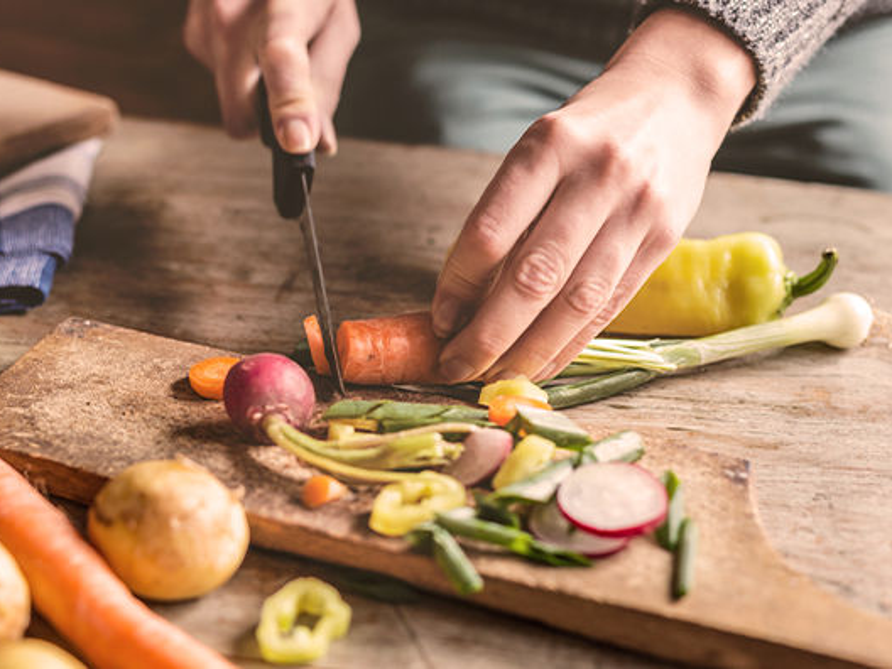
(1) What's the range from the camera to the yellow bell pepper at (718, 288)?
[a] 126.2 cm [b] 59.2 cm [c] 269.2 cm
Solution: [b] 59.2 cm
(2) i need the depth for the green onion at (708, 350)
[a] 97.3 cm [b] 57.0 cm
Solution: [b] 57.0 cm
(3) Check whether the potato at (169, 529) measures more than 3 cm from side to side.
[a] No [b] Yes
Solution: [b] Yes
